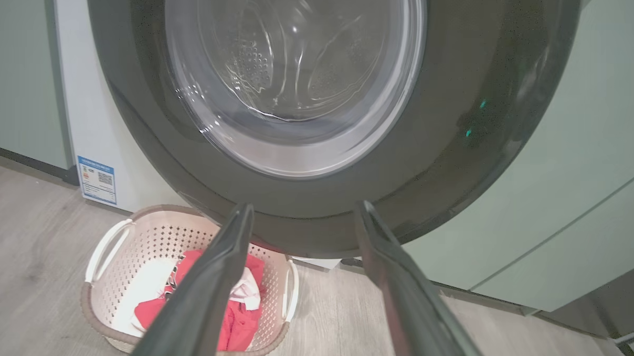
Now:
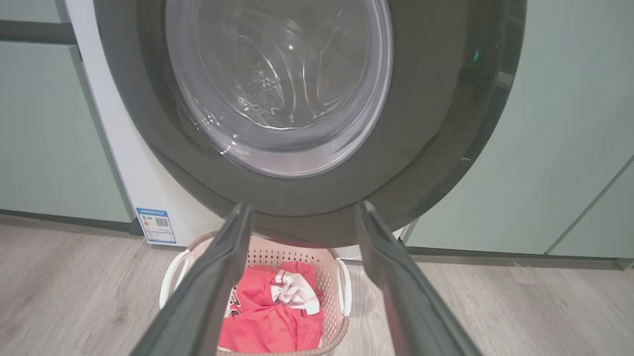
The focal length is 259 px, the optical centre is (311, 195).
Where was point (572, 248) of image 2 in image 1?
[494, 290]
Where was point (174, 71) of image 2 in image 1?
[163, 19]
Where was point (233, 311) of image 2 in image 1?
[167, 293]
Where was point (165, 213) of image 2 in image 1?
[111, 170]
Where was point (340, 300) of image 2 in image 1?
[283, 301]
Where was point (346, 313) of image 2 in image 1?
[288, 317]
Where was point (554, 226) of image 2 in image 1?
[484, 269]
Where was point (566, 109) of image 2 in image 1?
[526, 175]
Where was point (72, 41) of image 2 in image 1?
out of view
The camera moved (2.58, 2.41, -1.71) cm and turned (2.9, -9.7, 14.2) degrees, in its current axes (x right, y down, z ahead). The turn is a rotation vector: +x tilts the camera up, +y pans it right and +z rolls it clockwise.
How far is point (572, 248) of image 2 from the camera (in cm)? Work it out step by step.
Match in image 1: (494, 290)
Lens distortion: too large to triangulate
Estimated depth: about 69.4 cm
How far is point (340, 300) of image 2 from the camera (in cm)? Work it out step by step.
Match in image 1: (283, 301)
Lens distortion: small
Corrected for the turn = (283, 301) rotated by (-2.9, 9.7, -14.2) degrees = (356, 315)
Shift in x = 356 - 340 = 16 px
Pixels from centre = 356 - 311 = 45 px
Depth = (focal length * move right - pixels from centre * move ahead) / shift = (259 * 2.58 - 45 * (-1.71)) / 16 = (668.22 - (-76.95)) / 16 = 745.17 / 16 = 46.6 cm
